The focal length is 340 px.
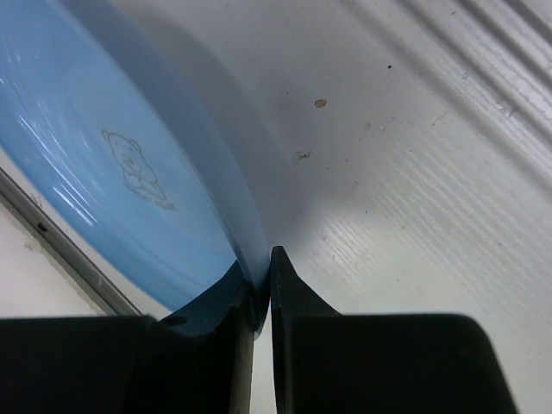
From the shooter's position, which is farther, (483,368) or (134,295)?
(134,295)

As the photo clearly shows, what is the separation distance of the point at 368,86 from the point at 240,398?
13.1 centimetres

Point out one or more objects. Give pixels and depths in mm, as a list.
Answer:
- blue plate (103,164): 182 mm

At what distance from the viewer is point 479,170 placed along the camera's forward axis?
0.146 meters

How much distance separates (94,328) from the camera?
0.033m

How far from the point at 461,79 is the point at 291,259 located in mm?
115

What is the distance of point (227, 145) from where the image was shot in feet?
0.576

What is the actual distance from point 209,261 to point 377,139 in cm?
10.3

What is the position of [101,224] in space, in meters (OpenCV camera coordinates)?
(-0.105, 0.012, 0.206)

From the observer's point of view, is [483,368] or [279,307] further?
[279,307]

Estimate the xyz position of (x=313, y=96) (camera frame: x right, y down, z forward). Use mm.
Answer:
(17, -49, 153)

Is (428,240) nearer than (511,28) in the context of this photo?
No

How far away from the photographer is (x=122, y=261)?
0.688ft

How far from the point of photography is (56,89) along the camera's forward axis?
163 mm

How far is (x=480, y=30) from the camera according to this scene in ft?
0.429

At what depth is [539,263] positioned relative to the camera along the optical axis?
0.149 m

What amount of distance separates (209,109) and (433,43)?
0.343 ft

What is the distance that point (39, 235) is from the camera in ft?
0.911
